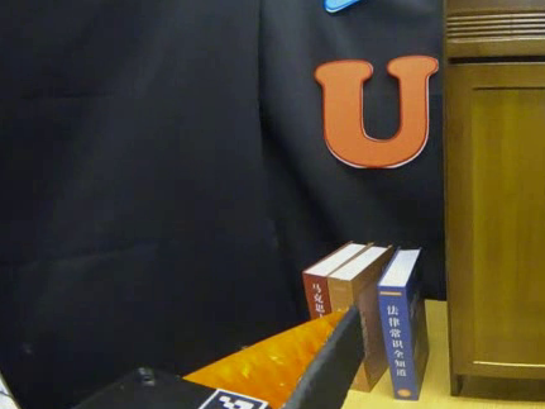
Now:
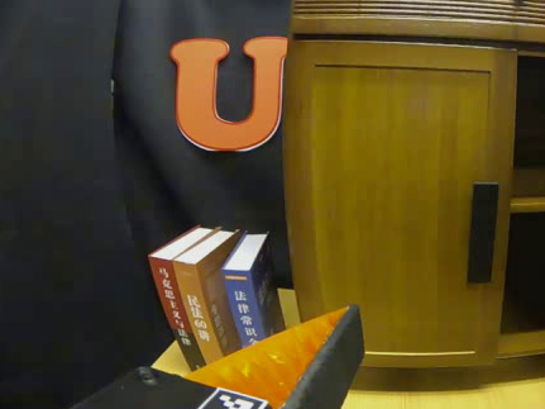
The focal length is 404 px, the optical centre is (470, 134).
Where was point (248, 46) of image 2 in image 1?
[392, 66]
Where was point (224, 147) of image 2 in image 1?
[373, 164]
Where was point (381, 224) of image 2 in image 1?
[540, 242]
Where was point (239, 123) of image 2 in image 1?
[387, 140]
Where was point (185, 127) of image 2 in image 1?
[333, 146]
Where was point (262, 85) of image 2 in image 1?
[408, 103]
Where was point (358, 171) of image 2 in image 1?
[519, 191]
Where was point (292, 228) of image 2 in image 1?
[451, 246]
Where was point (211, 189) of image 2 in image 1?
[363, 206]
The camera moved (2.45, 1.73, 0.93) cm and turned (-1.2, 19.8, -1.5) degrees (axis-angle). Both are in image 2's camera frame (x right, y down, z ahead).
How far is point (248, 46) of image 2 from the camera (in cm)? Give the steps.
Match in image 1: (392, 66)
Lens distortion: too large to triangulate
Depth by eye ≈ 84.9 cm
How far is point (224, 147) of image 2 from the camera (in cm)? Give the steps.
Match in image 1: (373, 164)
Lens distortion: too large to triangulate
Depth by eye ≈ 84.2 cm
